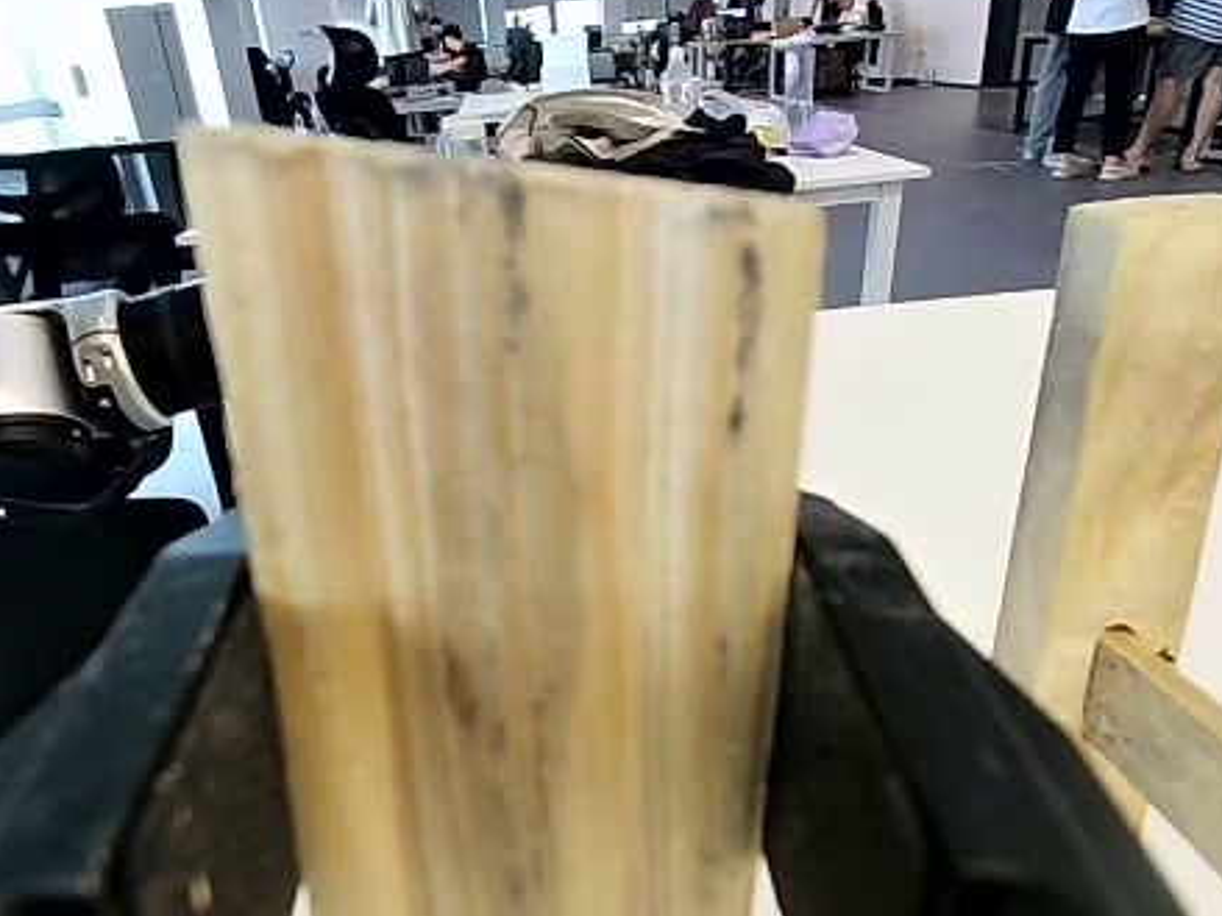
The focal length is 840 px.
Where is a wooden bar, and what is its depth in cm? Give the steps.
Position in the image: (519, 380)
Edges: (252, 564), (784, 611)
Apparent size = √((784 − 252)² + (611 − 564)²) = 534 px
Real size ≈ 4.4 cm
Distance from the camera = focal length × real size / apparent size = 840 × 4.4 / 534 = 6.9 cm
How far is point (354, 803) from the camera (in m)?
0.074
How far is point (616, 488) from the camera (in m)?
0.066
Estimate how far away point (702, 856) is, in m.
0.075
